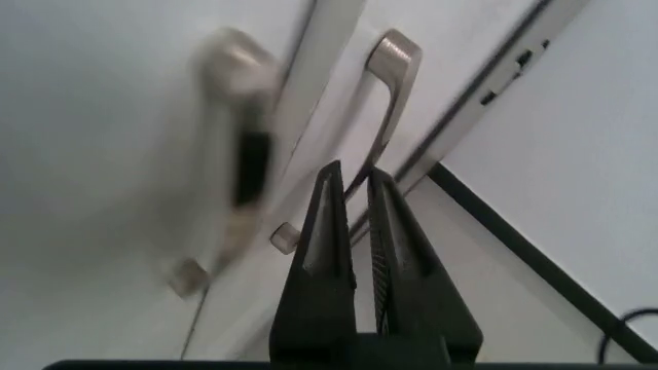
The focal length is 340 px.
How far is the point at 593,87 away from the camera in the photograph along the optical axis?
2.454 ft

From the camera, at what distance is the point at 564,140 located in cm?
78.4

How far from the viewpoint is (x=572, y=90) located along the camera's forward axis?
771 millimetres

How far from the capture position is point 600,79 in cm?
73.8
